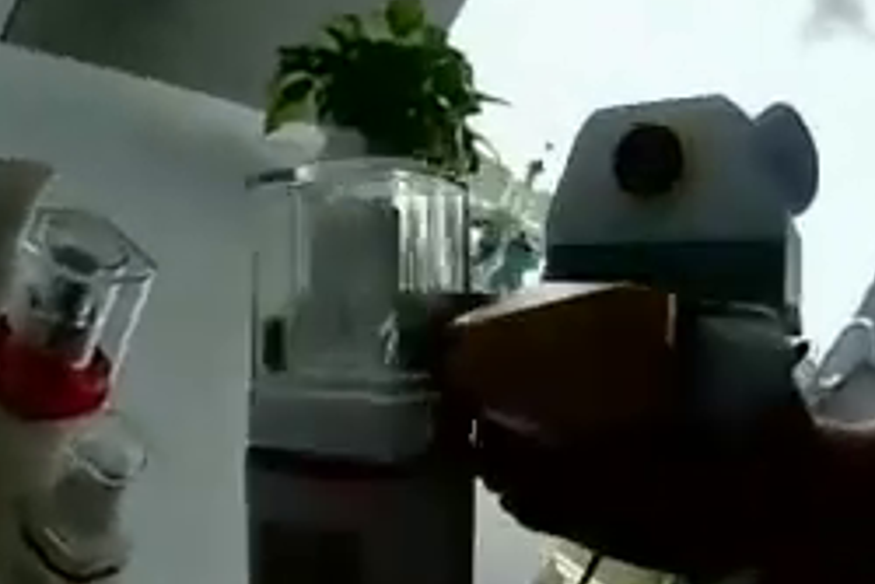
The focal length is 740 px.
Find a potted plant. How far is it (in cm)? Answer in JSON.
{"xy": [379, 78], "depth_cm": 115.0}
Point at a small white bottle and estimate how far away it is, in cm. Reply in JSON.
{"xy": [71, 561], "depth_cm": 18.9}
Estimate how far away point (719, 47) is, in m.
2.111
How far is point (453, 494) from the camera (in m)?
0.106
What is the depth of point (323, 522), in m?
0.101
